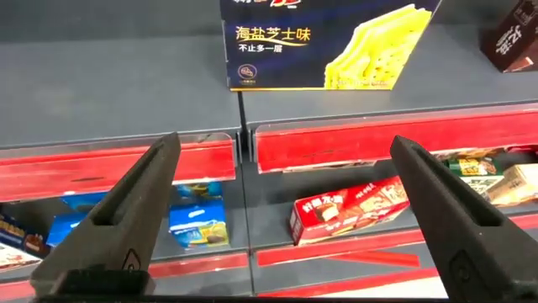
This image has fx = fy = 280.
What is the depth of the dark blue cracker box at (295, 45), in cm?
22.8
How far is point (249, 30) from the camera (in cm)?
20.9
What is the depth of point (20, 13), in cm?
32.2
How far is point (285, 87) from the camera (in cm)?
25.9
